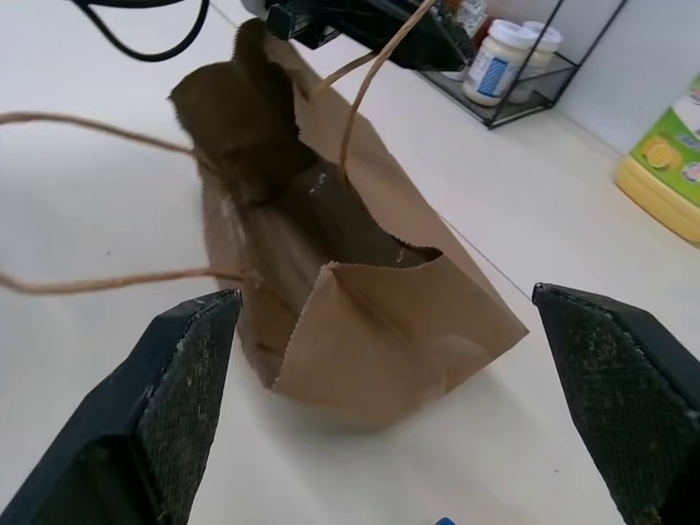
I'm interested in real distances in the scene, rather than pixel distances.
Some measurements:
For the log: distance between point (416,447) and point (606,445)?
The distance is about 19.9 cm.

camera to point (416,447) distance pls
It's about 25.8 cm away.

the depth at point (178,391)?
That's 6.8 cm.

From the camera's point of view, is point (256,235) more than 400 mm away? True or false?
False.

